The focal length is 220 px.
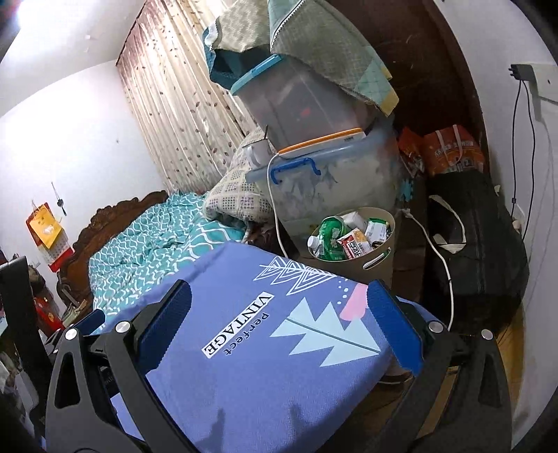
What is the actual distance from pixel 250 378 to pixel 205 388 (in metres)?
0.08

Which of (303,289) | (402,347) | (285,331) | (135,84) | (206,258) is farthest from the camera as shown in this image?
(135,84)

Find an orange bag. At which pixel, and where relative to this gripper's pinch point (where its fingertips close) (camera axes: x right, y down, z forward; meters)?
(453,150), offset (0.898, -0.416, 0.656)

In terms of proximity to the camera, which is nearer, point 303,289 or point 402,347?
point 402,347

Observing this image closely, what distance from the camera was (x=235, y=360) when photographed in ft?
0.92

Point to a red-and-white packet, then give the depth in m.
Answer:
[356,244], 0.437 m

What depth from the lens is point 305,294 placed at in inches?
13.93

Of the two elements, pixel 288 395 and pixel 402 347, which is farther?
pixel 288 395

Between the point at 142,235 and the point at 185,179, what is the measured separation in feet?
2.44

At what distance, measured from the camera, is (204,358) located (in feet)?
1.00

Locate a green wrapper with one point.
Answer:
[330,232]

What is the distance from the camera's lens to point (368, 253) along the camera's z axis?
39.2cm

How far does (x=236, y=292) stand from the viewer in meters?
0.46

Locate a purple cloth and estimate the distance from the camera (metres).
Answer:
(237,289), 0.466 metres

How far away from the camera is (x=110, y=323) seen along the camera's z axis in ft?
1.72

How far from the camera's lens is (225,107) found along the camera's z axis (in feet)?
4.40

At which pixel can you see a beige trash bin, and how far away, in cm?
[390,242], 40.6 cm

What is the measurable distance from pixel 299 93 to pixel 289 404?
2.168ft

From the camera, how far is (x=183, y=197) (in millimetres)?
2088

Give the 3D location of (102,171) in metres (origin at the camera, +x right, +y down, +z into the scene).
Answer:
(-1.995, -0.596, 1.761)

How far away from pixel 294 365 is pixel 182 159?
2124 millimetres

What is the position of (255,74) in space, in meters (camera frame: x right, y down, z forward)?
(-0.069, -0.433, 0.509)
